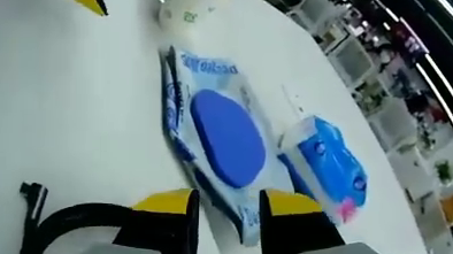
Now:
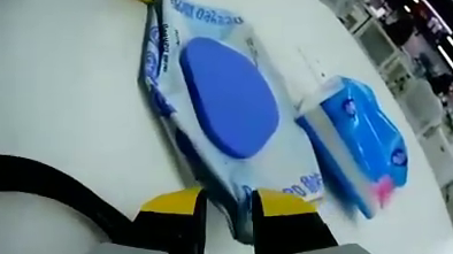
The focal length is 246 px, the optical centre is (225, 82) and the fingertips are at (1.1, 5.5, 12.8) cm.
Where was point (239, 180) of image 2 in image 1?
[241, 204]
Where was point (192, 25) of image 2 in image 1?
[198, 78]
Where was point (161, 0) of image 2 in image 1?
[174, 57]
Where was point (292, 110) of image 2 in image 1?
[275, 148]
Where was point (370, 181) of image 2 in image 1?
[335, 202]
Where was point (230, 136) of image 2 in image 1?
[232, 171]
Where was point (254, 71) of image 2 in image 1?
[247, 118]
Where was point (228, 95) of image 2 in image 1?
[228, 140]
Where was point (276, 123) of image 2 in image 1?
[263, 160]
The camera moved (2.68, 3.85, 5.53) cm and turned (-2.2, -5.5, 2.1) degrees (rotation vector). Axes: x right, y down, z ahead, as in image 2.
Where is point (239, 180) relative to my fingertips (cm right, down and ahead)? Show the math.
In image 1: (241, 204)
Lens distortion: large, but it mostly cancels out here
With the camera's turn undone = (241, 204) rotated by (2.2, 5.5, -2.1) degrees = (269, 193)
Disparity in x = 269 - 239 = 30 px
Pixels from centre = 269 - 225 = 44 px
Depth = (focal length * move right - pixels from centre * move ahead) / disparity = (246 * 2.68 - 44 * 5.53) / 30 = (659.28 - 243.32) / 30 = 415.96 / 30 = 13.9 cm
Right of the camera ≈ 0.8 cm
Down from the camera ≈ 5.9 cm
From the fingertips = (right, down, depth) - fingertips = (0.8, 5.9, 13.9) - (1.1, 5.5, 12.8) = (-0.3, 0.4, 1.1) cm
Between the fingers? maybe
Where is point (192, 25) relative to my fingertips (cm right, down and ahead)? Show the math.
In image 1: (198, 78)
Lens distortion: small
With the camera's turn undone = (198, 78) rotated by (2.2, 5.5, -2.1) degrees = (221, 69)
Disparity in y = 69 - 25 = 44 px
Pixels from centre = 69 - 82 = -13 px
Depth = (focal length * move down - pixels from centre * move ahead) / disparity = (246 * 3.85 - (-13) * 5.53) / 44 = (947.1 - (-71.89)) / 44 = 1018.99 / 44 = 23.2 cm
Right of the camera ≈ -3.2 cm
Down from the camera ≈ -5.5 cm
From the fingertips = (right, down, depth) - fingertips = (-3.2, -5.5, 23.2) - (1.1, 5.5, 12.8) = (-4.3, -11.0, 10.4) cm
Between the fingers? no
